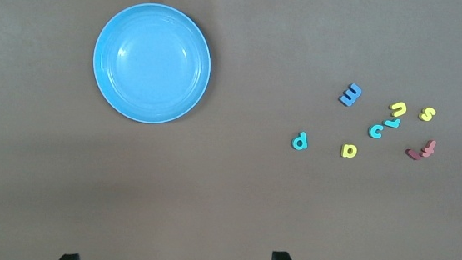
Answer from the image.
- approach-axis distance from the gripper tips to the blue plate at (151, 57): 0.408 m
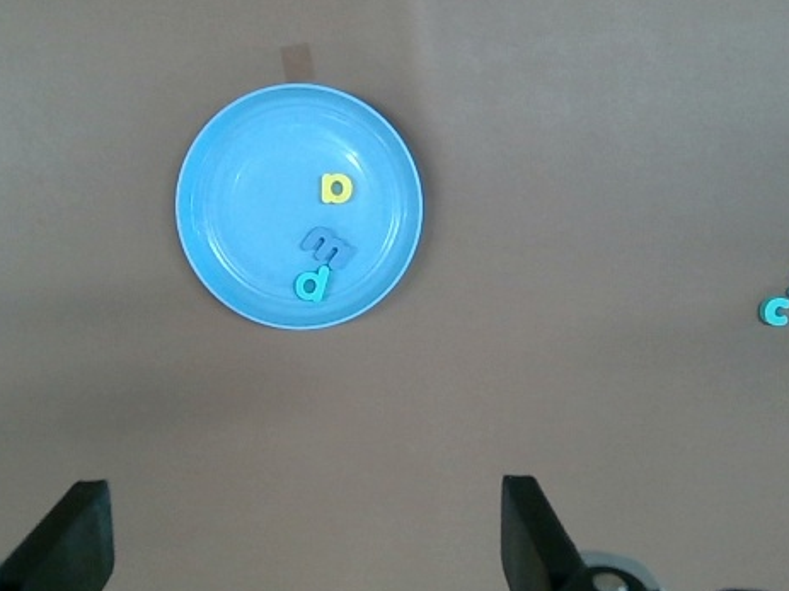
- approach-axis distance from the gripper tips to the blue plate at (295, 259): 0.390 m
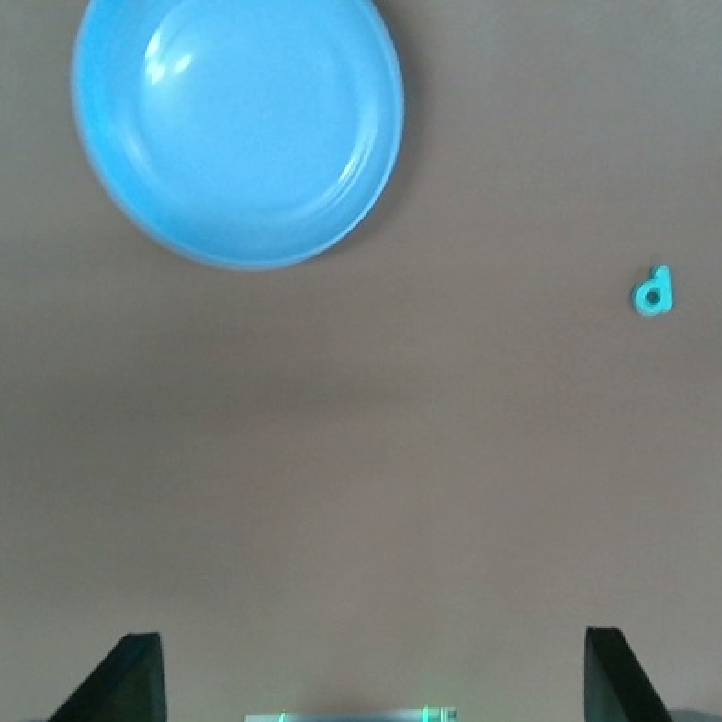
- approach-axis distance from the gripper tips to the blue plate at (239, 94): 0.297 m
